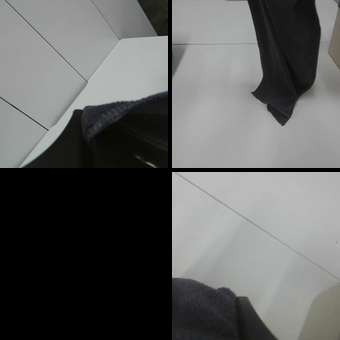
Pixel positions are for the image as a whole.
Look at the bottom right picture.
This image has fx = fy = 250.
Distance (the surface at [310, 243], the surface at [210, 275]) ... 0.270 m
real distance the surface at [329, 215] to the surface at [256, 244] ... 0.225 m
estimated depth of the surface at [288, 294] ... 0.601 m
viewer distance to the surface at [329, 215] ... 0.704 m
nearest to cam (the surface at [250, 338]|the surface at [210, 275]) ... The surface at [250, 338]
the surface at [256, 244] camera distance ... 0.628 m
